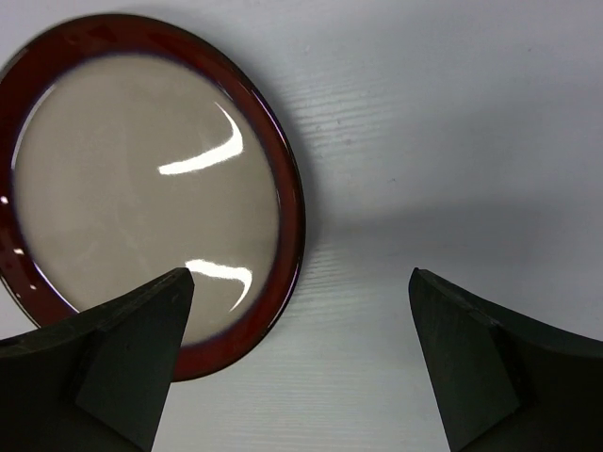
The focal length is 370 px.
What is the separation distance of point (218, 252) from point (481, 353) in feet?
0.522

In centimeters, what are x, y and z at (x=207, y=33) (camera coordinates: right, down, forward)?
(-4.7, -9.9, 19.1)

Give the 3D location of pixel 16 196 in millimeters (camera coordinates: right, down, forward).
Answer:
(-183, -18, 239)

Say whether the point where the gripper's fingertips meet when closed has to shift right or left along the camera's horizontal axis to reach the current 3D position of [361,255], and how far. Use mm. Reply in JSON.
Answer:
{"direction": "right", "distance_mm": 34}

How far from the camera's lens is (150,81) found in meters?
0.203

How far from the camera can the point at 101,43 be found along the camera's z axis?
0.643 feet

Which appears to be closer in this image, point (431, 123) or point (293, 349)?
point (431, 123)

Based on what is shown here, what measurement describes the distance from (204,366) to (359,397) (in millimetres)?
93

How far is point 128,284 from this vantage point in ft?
0.774

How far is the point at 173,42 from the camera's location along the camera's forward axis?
0.182 metres

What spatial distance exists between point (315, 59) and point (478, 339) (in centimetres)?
14.8

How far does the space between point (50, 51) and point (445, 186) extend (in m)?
0.221

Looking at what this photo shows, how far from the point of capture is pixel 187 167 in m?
0.210

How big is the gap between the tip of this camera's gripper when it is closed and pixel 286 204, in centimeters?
5.5

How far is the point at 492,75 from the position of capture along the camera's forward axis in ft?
0.542

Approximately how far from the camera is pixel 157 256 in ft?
0.744

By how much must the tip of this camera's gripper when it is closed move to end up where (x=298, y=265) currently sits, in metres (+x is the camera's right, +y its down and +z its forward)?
(0.000, 0.000, 0.046)

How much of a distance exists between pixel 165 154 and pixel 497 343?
18.9 cm

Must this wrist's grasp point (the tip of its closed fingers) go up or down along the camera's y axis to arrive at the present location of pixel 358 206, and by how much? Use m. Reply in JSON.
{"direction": "up", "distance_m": 0.030}

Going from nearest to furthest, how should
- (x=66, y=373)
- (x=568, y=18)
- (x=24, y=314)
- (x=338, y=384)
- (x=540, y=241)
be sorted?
(x=66, y=373), (x=568, y=18), (x=540, y=241), (x=338, y=384), (x=24, y=314)

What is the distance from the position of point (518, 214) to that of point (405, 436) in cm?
14.3

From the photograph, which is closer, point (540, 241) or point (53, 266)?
point (540, 241)

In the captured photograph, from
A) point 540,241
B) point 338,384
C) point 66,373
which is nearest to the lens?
point 66,373

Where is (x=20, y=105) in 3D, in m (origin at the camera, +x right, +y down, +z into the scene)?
(-0.165, -0.070, 0.218)

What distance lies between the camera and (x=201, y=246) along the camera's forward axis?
21.9cm

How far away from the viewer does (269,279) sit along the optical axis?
207 millimetres

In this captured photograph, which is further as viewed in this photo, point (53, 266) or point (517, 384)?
point (53, 266)
